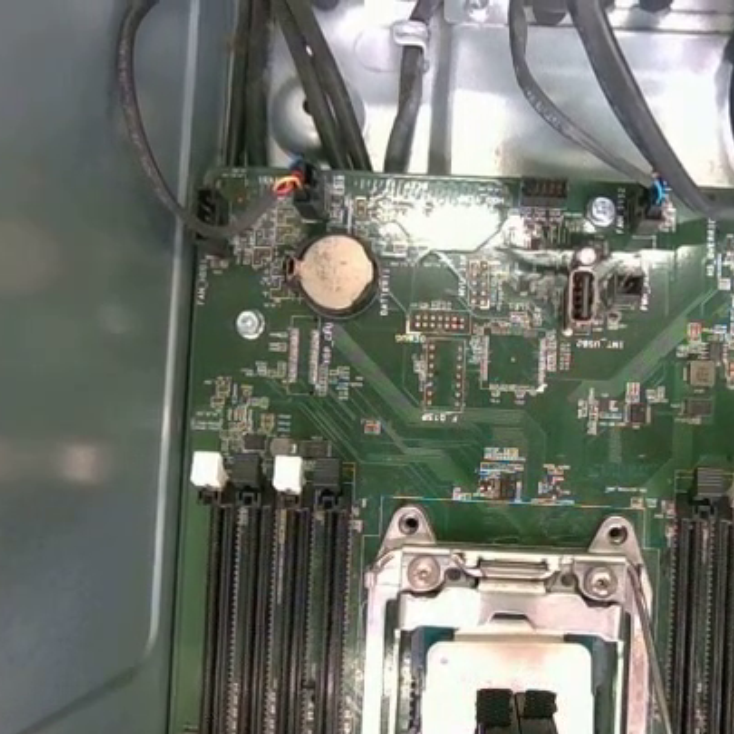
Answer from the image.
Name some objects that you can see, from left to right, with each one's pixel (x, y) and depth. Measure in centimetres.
- black cable: [127, 75]; 15.7 cm
- black cable: [236, 109]; 21.1 cm
- black cable: [256, 87]; 21.3 cm
- black cable: [328, 75]; 20.6 cm
- black cable: [334, 149]; 20.7 cm
- black cable: [399, 144]; 21.0 cm

